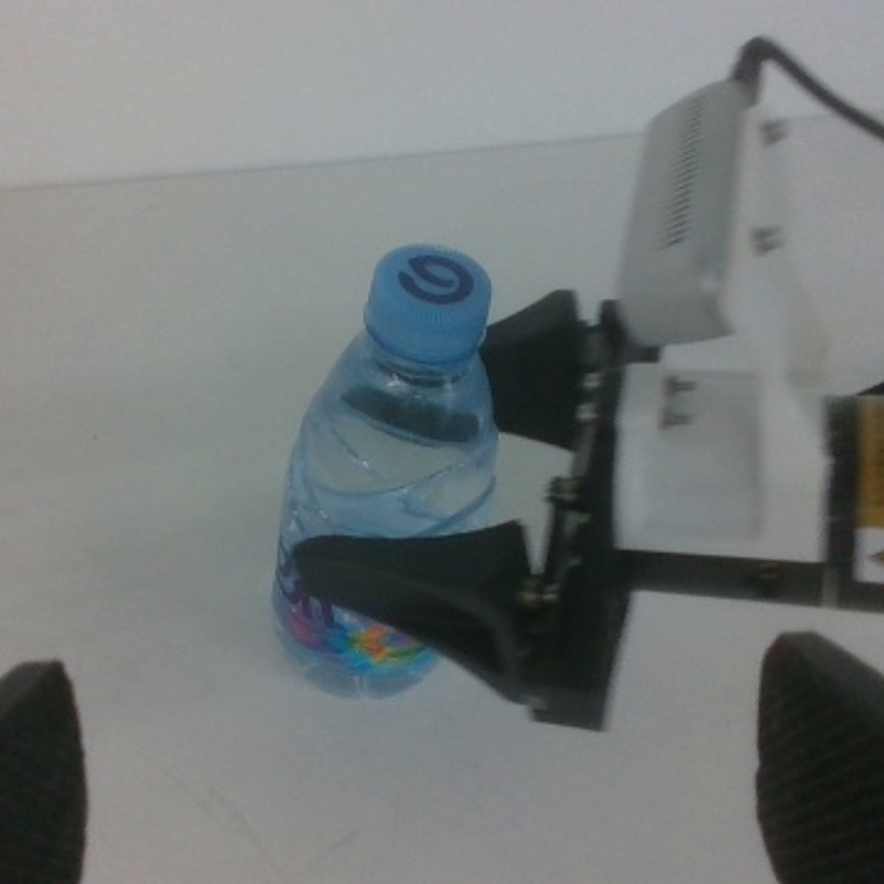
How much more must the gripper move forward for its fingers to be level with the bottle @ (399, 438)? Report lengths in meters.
0.178 metres
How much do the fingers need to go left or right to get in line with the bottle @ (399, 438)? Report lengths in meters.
left 0.003 metres
